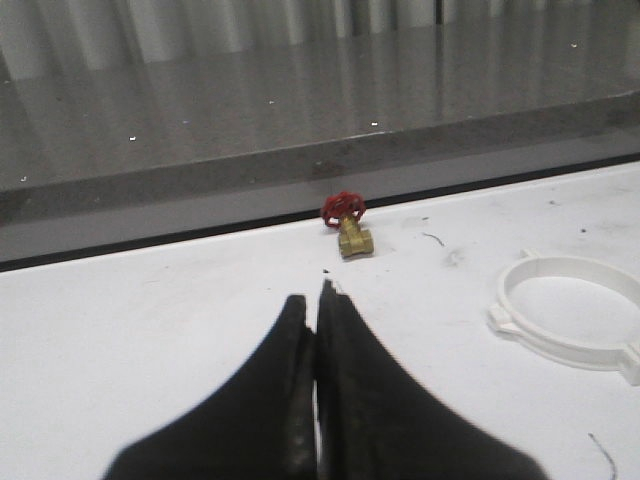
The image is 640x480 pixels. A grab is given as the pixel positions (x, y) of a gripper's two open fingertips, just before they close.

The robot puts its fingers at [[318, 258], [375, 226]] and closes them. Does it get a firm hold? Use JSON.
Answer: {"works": true}

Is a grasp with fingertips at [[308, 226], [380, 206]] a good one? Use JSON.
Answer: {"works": true}

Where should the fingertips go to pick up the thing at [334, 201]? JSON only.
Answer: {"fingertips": [[308, 224], [380, 209]]}

